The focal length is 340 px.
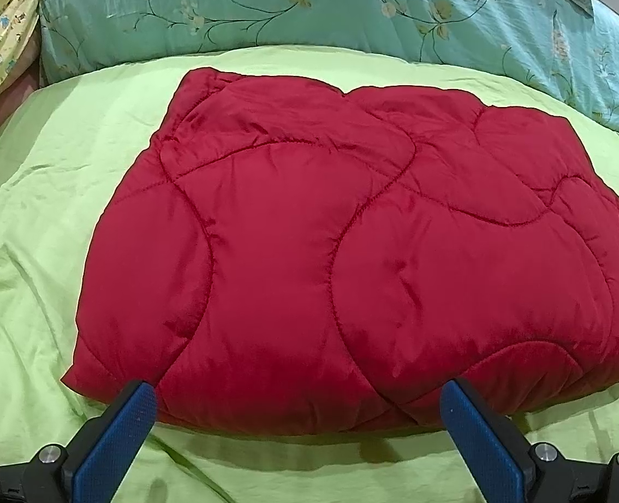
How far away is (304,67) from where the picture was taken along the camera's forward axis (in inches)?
19.16

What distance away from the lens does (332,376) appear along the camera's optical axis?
0.141 meters

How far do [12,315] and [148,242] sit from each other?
0.645 ft

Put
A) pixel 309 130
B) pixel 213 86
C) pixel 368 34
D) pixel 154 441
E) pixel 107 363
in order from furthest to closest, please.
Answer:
pixel 368 34 → pixel 213 86 → pixel 309 130 → pixel 154 441 → pixel 107 363

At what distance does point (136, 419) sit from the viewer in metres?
0.087

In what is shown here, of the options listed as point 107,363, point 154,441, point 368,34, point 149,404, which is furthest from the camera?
point 368,34

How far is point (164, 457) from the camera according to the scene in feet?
0.548

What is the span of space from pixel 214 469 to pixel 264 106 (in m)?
0.261

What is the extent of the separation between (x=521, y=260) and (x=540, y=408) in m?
0.130

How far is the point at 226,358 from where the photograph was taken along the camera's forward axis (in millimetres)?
142

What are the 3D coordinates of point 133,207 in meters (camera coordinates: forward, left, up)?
(0.187, 0.107, 0.029)

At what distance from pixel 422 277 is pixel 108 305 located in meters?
0.159

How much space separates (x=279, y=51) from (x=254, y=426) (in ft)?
1.845

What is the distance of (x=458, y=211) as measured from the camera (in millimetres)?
185

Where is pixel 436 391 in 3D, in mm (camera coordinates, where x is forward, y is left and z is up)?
(146, -63, -67)

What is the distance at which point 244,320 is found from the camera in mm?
148

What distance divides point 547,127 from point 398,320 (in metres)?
0.282

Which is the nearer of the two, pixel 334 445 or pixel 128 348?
pixel 128 348

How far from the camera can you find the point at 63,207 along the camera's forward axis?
30.4 centimetres

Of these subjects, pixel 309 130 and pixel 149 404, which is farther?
pixel 309 130

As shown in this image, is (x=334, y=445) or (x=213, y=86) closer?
(x=334, y=445)

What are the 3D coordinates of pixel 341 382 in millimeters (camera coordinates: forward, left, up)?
(142, -15, -58)

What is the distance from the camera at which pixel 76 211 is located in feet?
0.988
